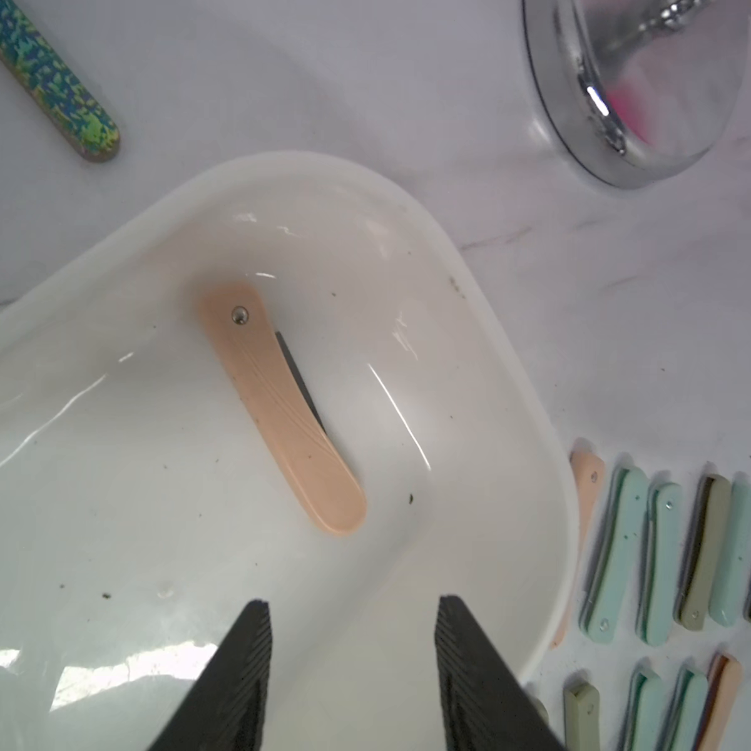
Q1. Must the end effector translate rightward to align with the peach-handled fruit knife?
A1. No

Q2. How far does the camera sit from the peach-handled fruit knife? Reply in plain English.
A2. The peach-handled fruit knife sits about 154mm away.

Q3. Estimate the camera's range to the white storage box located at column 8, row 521. Reply in plain English.
A3. It's 125mm away.

